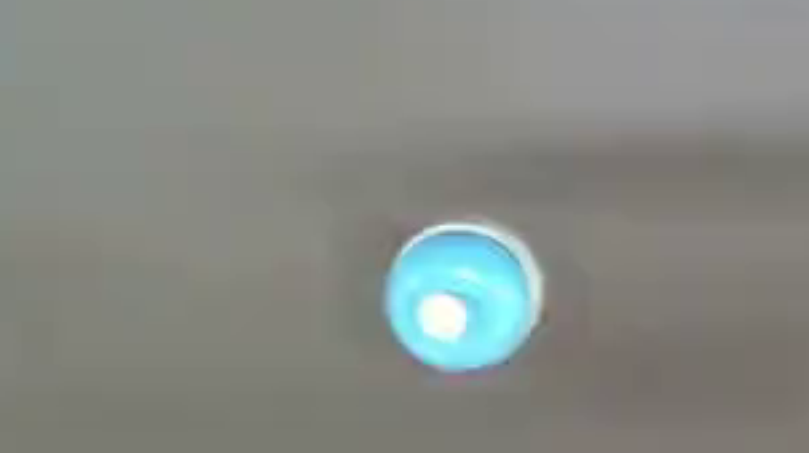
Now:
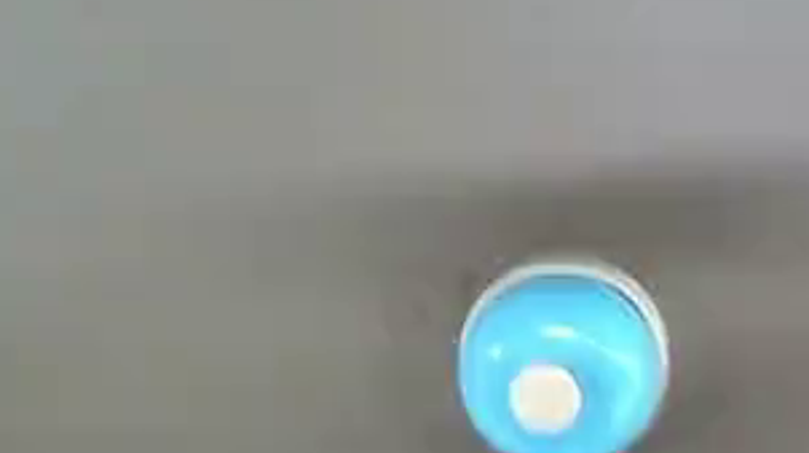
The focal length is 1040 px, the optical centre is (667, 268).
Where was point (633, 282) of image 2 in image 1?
[518, 240]
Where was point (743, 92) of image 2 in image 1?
[599, 105]
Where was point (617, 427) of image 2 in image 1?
[502, 341]
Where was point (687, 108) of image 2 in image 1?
[558, 115]
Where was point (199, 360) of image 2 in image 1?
[205, 284]
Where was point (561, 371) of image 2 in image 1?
[452, 299]
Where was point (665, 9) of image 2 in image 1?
[544, 43]
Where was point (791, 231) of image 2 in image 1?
[633, 207]
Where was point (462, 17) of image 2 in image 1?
[398, 43]
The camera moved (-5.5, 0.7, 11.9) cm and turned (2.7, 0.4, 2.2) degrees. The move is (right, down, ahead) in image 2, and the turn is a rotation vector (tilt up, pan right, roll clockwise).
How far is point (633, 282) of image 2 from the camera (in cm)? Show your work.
Same point in image 1: (518, 240)
Lens distortion: small
With the camera's turn undone = (518, 240) rotated by (-2.7, -0.4, -2.2) degrees = (511, 295)
Shift in x = 511 − 633 = -122 px
Pixels from centre = 511 − 667 = -156 px
Depth = (focal length × move right − pixels from centre × move ahead) ÷ shift = (1040 × (-5.5) − (-156) × 11.9) ÷ (-122) = (-5720 − (-1856.4)) ÷ (-122) = -3863.6 ÷ (-122) = 31.7 cm
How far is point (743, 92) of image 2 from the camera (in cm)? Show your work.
Same point in image 1: (599, 105)
Lens distortion: small
With the camera's turn undone = (599, 105) rotated by (-2.7, -0.4, -2.2) degrees = (587, 158)
Shift in x = 587 − 743 = -156 px
Pixels from centre = 587 − 667 = -80 px
Depth = (focal length × move right − pixels from centre × move ahead) ÷ shift = (1040 × (-5.5) − (-80) × 11.9) ÷ (-156) = (-5720 − (-952)) ÷ (-156) = -4768 ÷ (-156) = 30.6 cm
